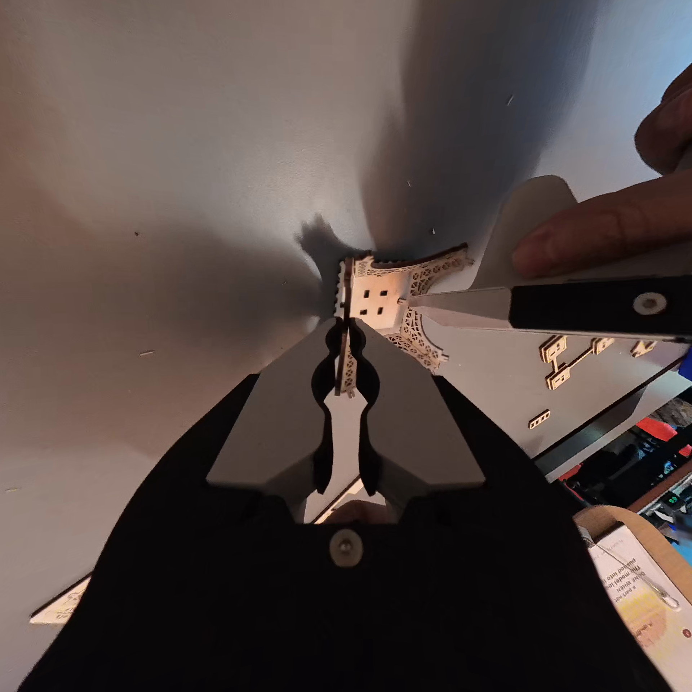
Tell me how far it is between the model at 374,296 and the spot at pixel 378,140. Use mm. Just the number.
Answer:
69
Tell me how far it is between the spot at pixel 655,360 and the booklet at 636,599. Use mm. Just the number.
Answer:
299
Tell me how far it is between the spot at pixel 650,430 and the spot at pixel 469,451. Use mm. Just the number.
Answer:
3683
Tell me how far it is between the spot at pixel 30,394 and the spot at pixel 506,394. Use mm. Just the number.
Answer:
337
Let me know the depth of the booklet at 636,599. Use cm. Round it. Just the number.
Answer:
29
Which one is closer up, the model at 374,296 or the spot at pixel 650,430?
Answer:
model at 374,296
